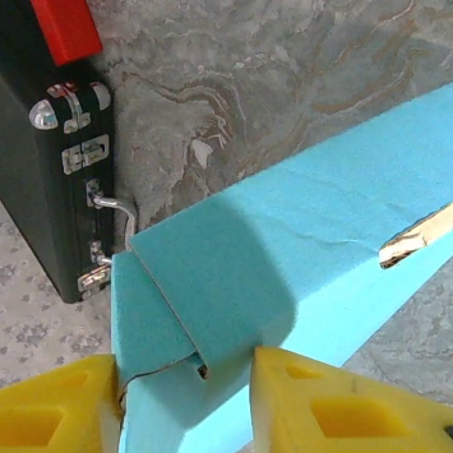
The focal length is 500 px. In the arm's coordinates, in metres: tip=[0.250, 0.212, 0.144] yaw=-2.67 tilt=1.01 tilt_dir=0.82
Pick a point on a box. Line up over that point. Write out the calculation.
Box: at (347, 212)
Where the gripper would land: (188, 375)
Gap right in the picture ~ -0.008 m (measured in the arm's xy plane; from this camera angle, the point appears right of the landing spot)
Gap up in the picture ~ 0.009 m
Picture right, in the arm's axes = (cos(yaw), sin(yaw)) = (cos(-2.67), sin(-2.67)) = (-0.891, -0.454)
Picture up, in the arm's axes = (-sin(yaw), cos(yaw)) = (0.454, -0.891)
Move = gap right * picture right + gap up * picture up = -0.008 * (-0.891, -0.454) + 0.009 * (0.454, -0.891) = (0.011, -0.004) m
Target = tip + move = (0.250, 0.212) + (0.011, -0.004) = (0.261, 0.208) m
Distance to move = sqrt(0.011**2 + (-0.004)**2) = 0.012 m
Lined up before moving (within 0.02 m)? 0.012 < 0.02, so yes
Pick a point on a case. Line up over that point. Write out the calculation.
Case: at (15, 123)
Where the gripper would land: (188, 375)
Gap right in the picture ~ -0.314 m
Gap up in the picture ~ -0.138 m (measured in the arm's xy plane; from this camera angle, the point appears above the landing spot)
Picture right, in the arm's axes = (cos(yaw), sin(yaw)) = (cos(-2.67), sin(-2.67)) = (-0.891, -0.454)
Picture up, in the arm's axes = (-sin(yaw), cos(yaw)) = (0.454, -0.891)
Move = gap right * picture right + gap up * picture up = -0.314 * (-0.891, -0.454) + (-0.138) * (0.454, -0.891) = (0.217, 0.266) m
Target = tip + move = (0.250, 0.212) + (0.217, 0.266) = (0.467, 0.478) m
Distance to move = sqrt(0.217**2 + 0.266**2) = 0.343 m
Lined up before moving (within 0.02 m)? 0.343 >= 0.02, so no
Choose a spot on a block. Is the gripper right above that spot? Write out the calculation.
Block: at (65, 14)
Where the gripper would land: (188, 375)
Gap right in the picture ~ -0.297 m
Gap up in the picture ~ -0.055 m (measured in the arm's xy plane; from this camera angle, the point appears above the landing spot)
Picture right, in the arm's axes = (cos(yaw), sin(yaw)) = (cos(-2.67), sin(-2.67)) = (-0.891, -0.454)
Picture up, in the arm's axes = (-sin(yaw), cos(yaw)) = (0.454, -0.891)
Move = gap right * picture right + gap up * picture up = -0.297 * (-0.891, -0.454) + (-0.055) * (0.454, -0.891) = (0.240, 0.184) m
Target = tip + move = (0.250, 0.212) + (0.240, 0.184) = (0.490, 0.396) m
Distance to move = sqrt(0.240**2 + 0.184**2) = 0.302 m
Lined up (within 0.02 m)? 0.302 >= 0.02, so no
